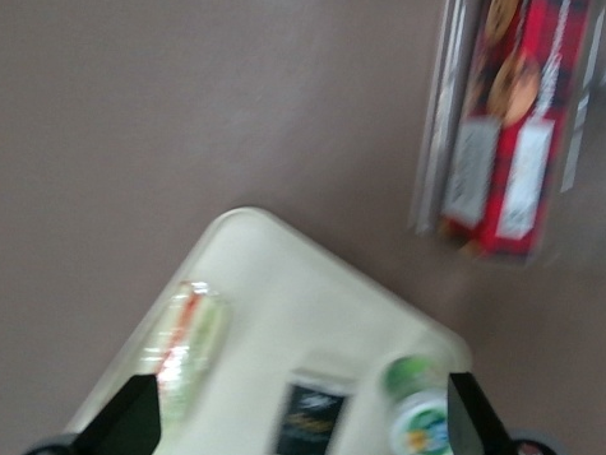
Which has the larger depth value, the red cookie box at (518, 69) or the tray at (269, 286)?
tray
Straight-line distance, the spot at (188, 172) to the red cookie box at (518, 69) in cm? Just the number.
27.0
Give the 3D distance separating the spot at (382, 200) and the tray at (269, 286). Report lengths in cm. Just the number.
12.5
Is the spot at (266, 288) nearer the camera than the spot at (403, 439), or is it the reverse?
spot at (403, 439)
